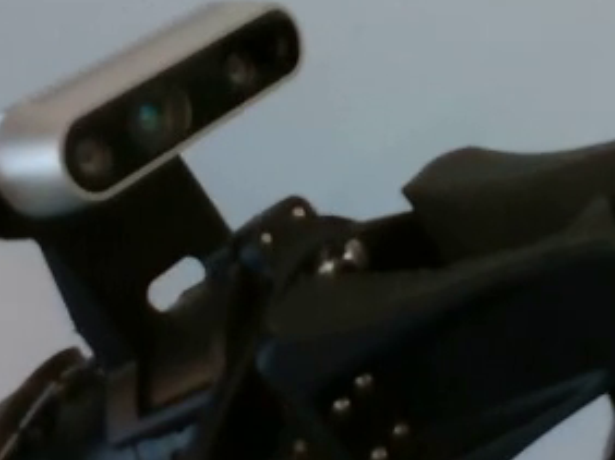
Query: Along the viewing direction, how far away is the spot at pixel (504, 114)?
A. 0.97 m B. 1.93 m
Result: A
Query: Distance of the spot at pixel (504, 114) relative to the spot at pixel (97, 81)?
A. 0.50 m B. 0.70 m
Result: B
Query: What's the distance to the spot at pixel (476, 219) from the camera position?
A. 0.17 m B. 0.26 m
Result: B
